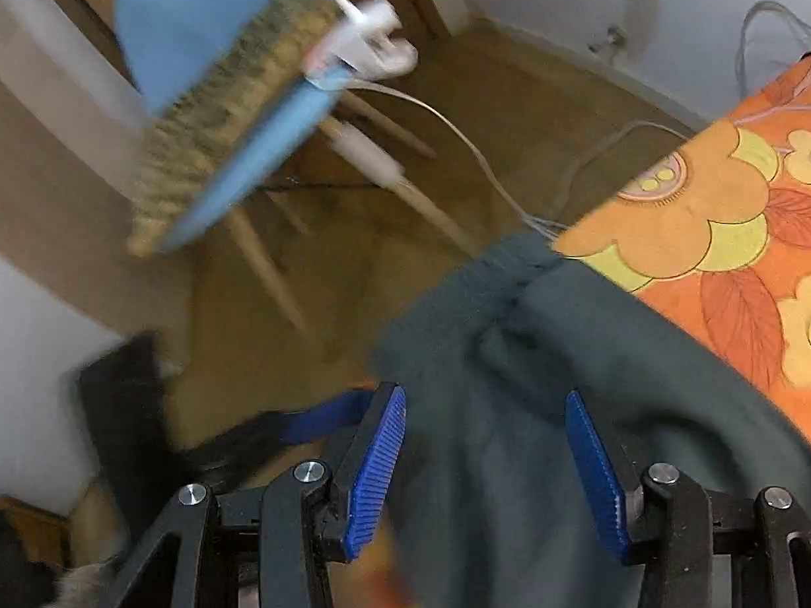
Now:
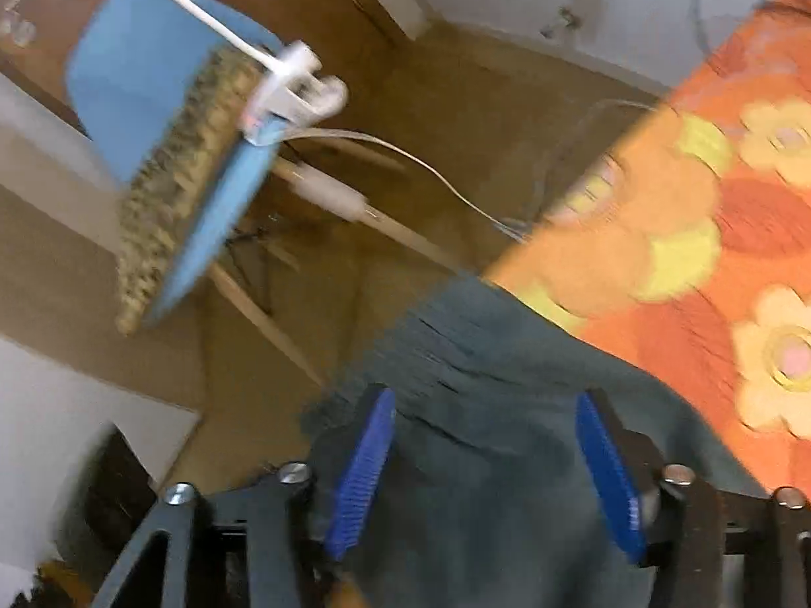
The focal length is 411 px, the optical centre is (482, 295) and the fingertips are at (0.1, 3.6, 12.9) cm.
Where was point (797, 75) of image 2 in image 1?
out of view
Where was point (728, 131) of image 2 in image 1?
[777, 147]
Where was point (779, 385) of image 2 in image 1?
out of view
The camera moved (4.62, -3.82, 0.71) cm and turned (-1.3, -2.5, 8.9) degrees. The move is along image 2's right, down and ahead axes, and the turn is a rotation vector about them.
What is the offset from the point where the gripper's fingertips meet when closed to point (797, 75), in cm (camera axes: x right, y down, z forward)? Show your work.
Match in image 1: out of view, so can't triangulate
Estimated depth: about 16.8 cm
Right of the camera: about 19.4 cm
Down from the camera: about -13.5 cm
From the fingertips = (right, down, depth) - fingertips = (19.4, -13.5, 16.8) - (0.1, 3.6, 12.9) = (19.3, -17.1, 3.9) cm
Between the fingers? no
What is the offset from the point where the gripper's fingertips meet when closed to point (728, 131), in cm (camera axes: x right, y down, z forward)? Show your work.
Match in image 1: (777, 147)
Lens distortion: too large to triangulate
Estimated depth: about 18.4 cm
Right of the camera: about 13.7 cm
Down from the camera: about -9.1 cm
From the fingertips = (right, down, depth) - fingertips = (13.7, -9.1, 18.4) - (0.1, 3.6, 12.9) = (13.6, -12.7, 5.5) cm
Between the fingers? no
